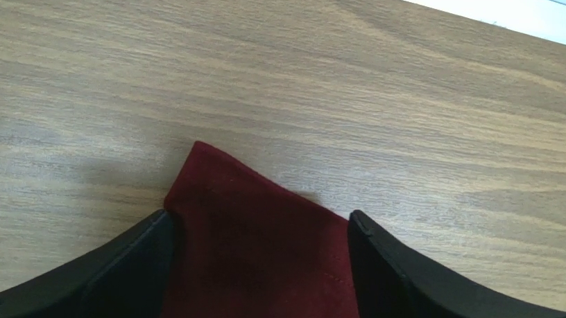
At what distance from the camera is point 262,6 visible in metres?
0.16

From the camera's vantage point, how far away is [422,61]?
0.17m

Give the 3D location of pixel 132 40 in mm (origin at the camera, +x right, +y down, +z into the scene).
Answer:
(-50, -39, 148)

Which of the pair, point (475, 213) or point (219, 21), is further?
point (475, 213)

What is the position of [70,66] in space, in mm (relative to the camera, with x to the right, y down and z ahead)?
(-69, -30, 144)

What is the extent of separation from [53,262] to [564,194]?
200 mm

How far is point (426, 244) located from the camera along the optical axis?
0.18 meters

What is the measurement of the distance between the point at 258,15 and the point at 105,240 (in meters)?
0.09

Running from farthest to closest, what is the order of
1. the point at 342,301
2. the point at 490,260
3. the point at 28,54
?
1. the point at 490,260
2. the point at 342,301
3. the point at 28,54

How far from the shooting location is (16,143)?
14.1 cm

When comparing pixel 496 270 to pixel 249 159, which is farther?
pixel 496 270

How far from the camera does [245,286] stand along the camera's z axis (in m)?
0.15

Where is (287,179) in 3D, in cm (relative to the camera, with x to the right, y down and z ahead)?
(0.2, 0.7, 16.2)

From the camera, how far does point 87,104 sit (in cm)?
14.6

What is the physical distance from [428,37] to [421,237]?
0.08 m

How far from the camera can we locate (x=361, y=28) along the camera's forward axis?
0.17 m

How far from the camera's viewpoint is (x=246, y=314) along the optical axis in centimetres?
15.4

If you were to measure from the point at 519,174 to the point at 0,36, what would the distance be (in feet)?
0.64

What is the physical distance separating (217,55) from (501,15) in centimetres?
11.5

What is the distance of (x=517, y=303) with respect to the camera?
0.08m

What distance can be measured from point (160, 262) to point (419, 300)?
0.08 meters

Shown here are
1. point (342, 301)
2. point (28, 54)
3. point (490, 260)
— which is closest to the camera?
point (28, 54)
